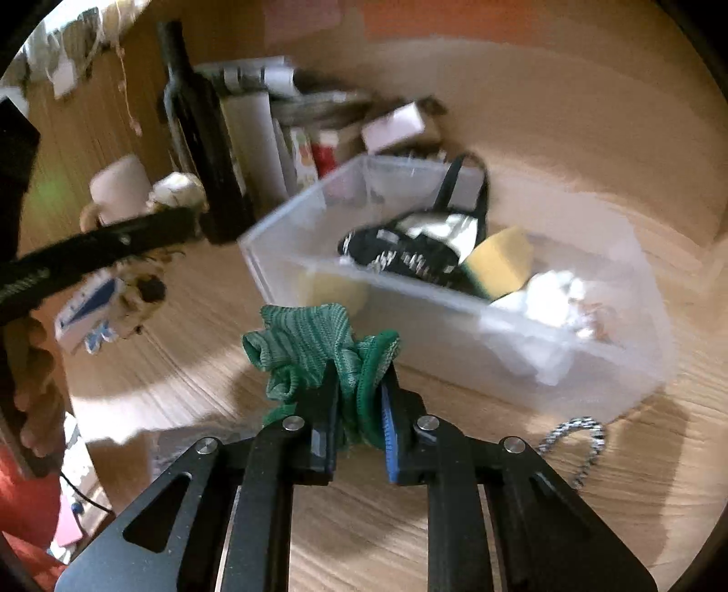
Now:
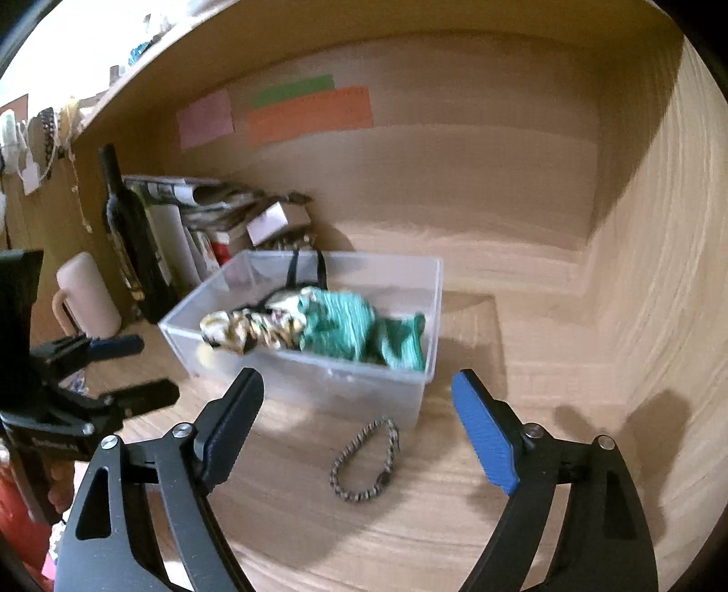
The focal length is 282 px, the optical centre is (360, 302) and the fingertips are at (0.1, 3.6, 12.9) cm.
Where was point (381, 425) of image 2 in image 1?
[584, 427]
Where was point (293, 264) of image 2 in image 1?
[451, 181]
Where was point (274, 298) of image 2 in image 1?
[407, 222]
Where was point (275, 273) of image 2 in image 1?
[396, 192]
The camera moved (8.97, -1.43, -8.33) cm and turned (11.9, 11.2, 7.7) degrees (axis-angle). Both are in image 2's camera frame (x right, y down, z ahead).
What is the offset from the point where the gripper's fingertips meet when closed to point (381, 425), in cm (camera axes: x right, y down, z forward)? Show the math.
Same point in image 1: (584, 427)
Lens distortion: too large to triangulate
Estimated depth ~ 20.2 cm
Right of the camera ~ 1.7 cm
Down from the camera ~ 9.5 cm
Offset = (right, down, depth) - fingertips = (1.7, 9.5, 20.2) - (0.1, 3.6, 12.9) = (1.6, 5.9, 7.3) cm
Between the fingers? no
